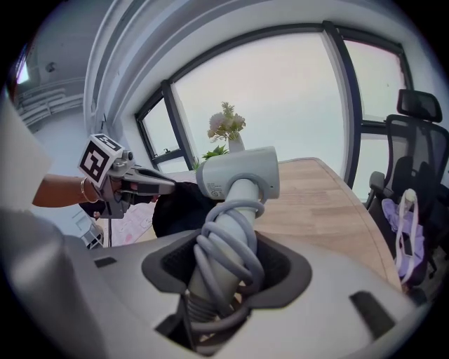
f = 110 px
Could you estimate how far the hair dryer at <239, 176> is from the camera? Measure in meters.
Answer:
~0.115 m.
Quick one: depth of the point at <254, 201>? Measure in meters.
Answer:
~0.094 m.
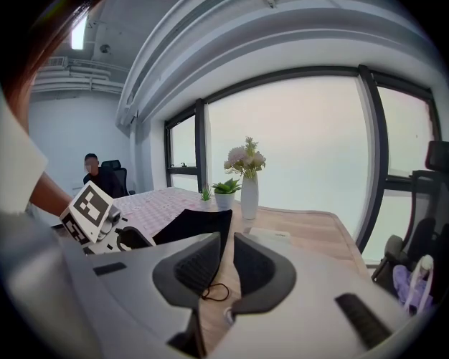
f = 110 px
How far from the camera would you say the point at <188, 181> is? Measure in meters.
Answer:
~1.589 m.
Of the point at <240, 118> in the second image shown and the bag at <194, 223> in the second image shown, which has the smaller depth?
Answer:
The bag at <194, 223> in the second image shown.
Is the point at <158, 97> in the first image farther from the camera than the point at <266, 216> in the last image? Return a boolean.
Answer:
True
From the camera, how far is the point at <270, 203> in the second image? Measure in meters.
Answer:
~0.965 m.
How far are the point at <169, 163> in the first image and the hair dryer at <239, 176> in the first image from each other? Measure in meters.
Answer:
~1.737 m.
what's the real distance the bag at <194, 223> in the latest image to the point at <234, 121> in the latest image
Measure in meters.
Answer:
~1.048 m.
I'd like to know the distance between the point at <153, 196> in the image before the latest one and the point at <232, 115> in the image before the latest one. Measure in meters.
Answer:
~0.381 m.
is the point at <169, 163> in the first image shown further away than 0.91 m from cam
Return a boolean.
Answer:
True
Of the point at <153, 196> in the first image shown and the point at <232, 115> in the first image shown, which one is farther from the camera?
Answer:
The point at <232, 115> in the first image shown.
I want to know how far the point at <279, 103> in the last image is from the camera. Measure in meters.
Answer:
~0.779 m.
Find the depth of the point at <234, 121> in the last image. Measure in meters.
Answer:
~1.061 m.
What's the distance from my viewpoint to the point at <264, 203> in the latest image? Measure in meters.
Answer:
~0.999 m.
